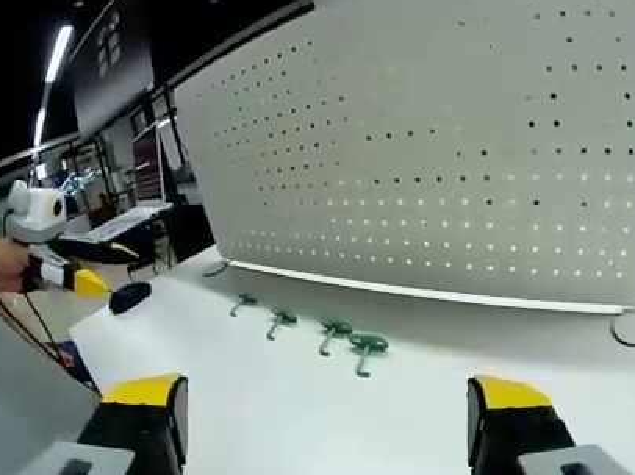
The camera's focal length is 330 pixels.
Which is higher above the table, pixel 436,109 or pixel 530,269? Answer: pixel 436,109
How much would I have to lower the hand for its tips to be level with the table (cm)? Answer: 14.7 centimetres
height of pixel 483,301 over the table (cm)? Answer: 0.0 centimetres
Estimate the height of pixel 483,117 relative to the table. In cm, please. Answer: 21.5 centimetres
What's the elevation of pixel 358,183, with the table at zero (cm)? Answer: 15.2 centimetres
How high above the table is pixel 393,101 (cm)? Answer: 24.2 centimetres
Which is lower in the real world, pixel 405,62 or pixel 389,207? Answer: pixel 389,207
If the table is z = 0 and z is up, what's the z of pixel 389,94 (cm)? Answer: 25.1 centimetres
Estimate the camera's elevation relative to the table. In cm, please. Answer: 24.1 centimetres
